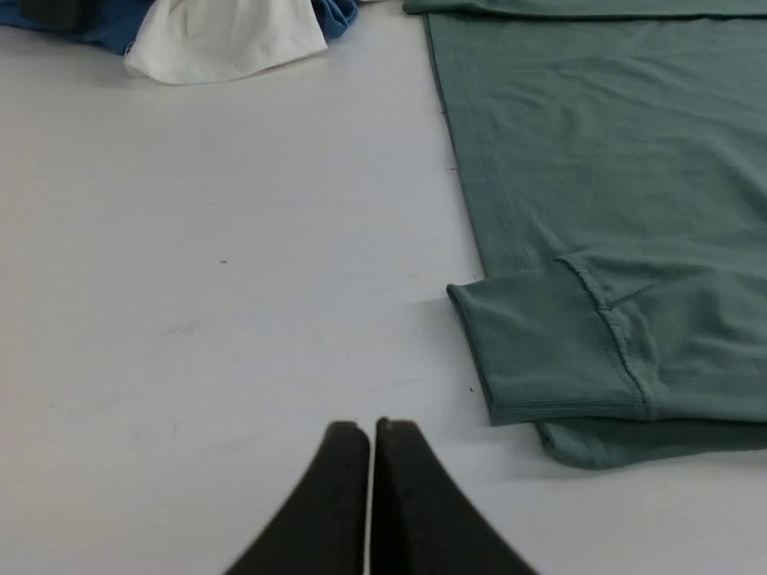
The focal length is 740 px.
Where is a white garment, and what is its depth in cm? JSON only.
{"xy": [222, 28], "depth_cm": 54.3}
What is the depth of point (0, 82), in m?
0.550
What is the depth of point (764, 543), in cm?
24.0
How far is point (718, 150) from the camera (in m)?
0.419
